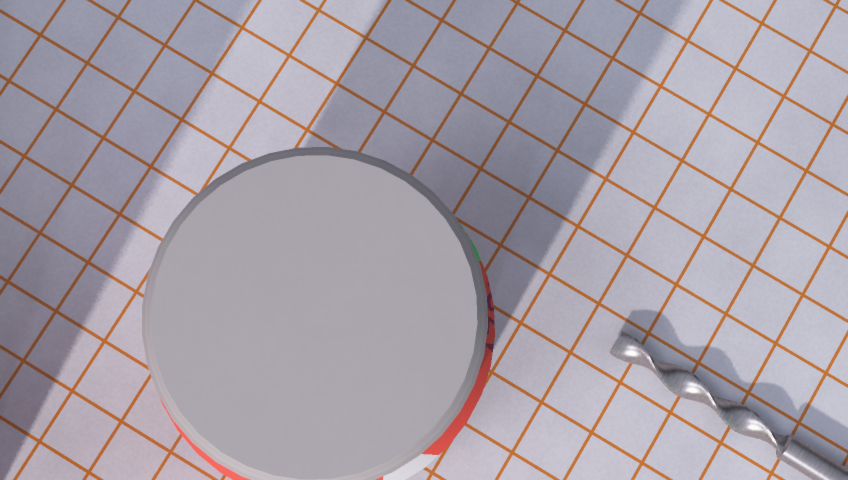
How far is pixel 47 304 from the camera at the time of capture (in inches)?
12.72

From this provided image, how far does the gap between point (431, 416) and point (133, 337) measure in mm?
127

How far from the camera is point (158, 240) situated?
0.326 metres

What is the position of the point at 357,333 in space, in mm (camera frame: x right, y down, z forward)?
(-12, 16, 222)

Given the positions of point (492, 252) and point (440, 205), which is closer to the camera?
point (440, 205)

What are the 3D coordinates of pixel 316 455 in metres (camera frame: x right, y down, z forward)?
(-0.018, 0.037, 0.218)

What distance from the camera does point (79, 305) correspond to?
1.060 feet

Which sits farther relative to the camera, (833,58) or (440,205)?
(833,58)

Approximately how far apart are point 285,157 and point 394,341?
38 millimetres

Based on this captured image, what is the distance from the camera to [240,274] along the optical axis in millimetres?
223

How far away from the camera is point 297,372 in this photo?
22.0 cm

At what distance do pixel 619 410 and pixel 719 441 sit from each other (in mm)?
26

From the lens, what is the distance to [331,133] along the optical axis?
0.332 m

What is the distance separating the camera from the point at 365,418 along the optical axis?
21.9 centimetres

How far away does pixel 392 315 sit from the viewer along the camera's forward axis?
0.729ft

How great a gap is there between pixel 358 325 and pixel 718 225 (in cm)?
14.0

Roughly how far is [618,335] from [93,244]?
0.135 metres

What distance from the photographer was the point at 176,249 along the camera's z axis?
22.3 cm

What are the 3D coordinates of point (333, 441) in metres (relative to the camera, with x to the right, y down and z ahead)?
(-0.015, 0.034, 0.219)

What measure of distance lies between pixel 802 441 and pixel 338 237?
0.496ft
